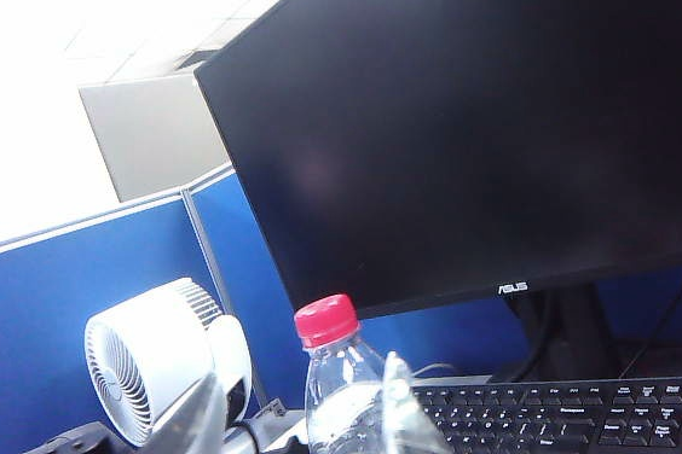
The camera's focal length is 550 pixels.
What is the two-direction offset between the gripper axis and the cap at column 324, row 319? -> 0.008 m to the left; 0.119 m down
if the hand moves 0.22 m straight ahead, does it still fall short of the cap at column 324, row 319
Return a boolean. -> false
